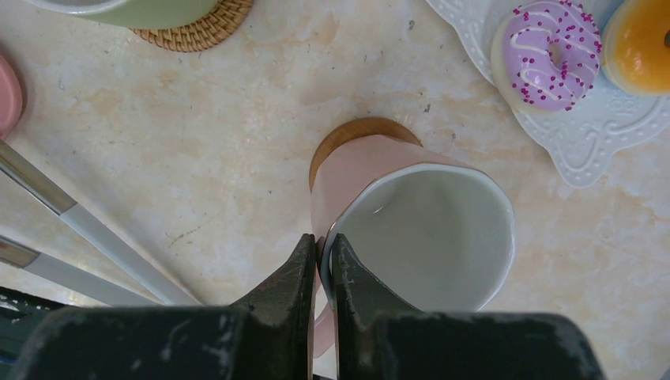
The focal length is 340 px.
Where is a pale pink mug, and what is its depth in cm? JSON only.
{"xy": [419, 210], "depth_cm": 19.8}
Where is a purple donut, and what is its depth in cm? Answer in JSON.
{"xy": [552, 47], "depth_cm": 20.6}
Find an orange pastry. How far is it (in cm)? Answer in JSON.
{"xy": [636, 58], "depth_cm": 20.8}
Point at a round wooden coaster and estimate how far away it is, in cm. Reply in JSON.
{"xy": [198, 36], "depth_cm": 21.9}
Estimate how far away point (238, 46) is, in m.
0.23
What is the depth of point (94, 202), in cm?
25.7
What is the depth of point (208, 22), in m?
0.22
